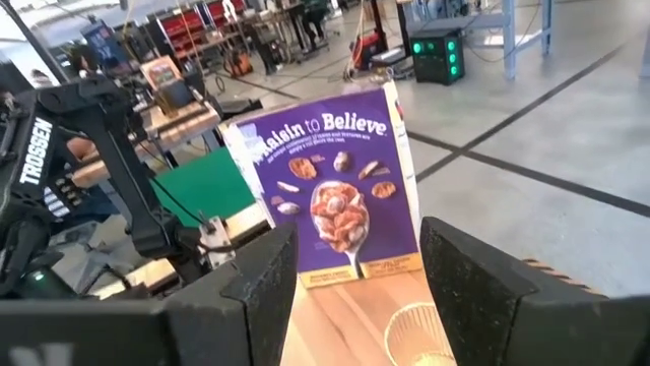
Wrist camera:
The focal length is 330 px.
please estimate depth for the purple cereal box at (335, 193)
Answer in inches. About 18.0 in.
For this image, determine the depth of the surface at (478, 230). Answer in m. I'd estimate 1.661 m.
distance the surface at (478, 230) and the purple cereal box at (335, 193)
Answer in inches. About 57.0 in, straight-line.
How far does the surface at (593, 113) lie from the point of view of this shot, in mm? About 2186 mm from the camera.
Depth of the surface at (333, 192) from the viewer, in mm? I'd estimate 456 mm.
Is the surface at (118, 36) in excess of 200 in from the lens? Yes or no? No.
